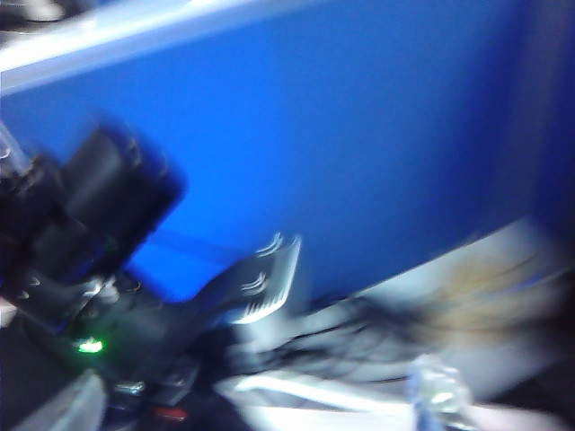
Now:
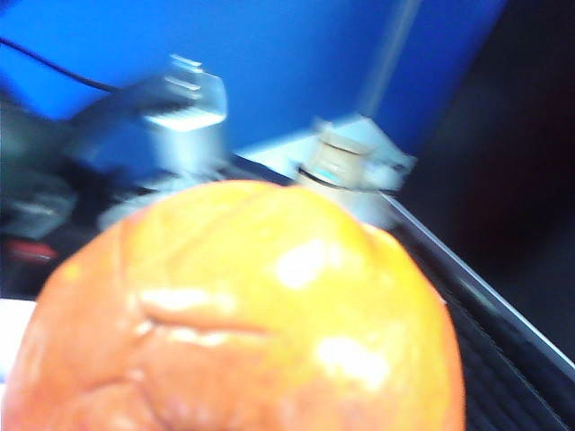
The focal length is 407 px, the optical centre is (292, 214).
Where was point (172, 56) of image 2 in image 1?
[284, 220]
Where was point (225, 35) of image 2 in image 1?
[327, 195]
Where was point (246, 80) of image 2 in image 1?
[352, 226]
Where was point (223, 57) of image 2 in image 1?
[328, 212]
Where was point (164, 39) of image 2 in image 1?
[277, 209]
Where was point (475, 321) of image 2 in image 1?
out of view
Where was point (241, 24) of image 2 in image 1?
[340, 184]
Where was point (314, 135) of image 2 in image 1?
[429, 263]
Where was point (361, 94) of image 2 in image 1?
[476, 218]
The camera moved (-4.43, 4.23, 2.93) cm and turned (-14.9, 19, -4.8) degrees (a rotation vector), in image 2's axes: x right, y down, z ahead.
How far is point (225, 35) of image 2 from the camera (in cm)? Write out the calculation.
Match in image 1: (327, 195)
Lens distortion: small
With the camera's turn undone = (327, 195) rotated by (14.9, -19, 4.8) degrees = (194, 79)
Disparity in y = 79 − 35 = 44 px
Pixels from centre = 79 − 214 = -135 px
Depth = (focal length × move down − pixels from centre × move ahead) ÷ disparity = (407 × 4.23 − (-135) × 2.93) ÷ 44 = (1721.61 − (-395.55)) ÷ 44 = 2117.16 ÷ 44 = 48.1 cm
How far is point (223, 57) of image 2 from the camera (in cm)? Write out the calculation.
Match in image 1: (328, 212)
Lens distortion: small
With the camera's turn undone = (328, 212) rotated by (14.9, -19, 4.8) degrees = (194, 98)
Disparity in y = 98 − 57 = 41 px
Pixels from centre = 98 − 214 = -116 px
Depth = (focal length × move down − pixels from centre × move ahead) ÷ disparity = (407 × 4.23 − (-116) × 2.93) ÷ 41 = (1721.61 − (-339.88)) ÷ 41 = 2061.49 ÷ 41 = 50.3 cm
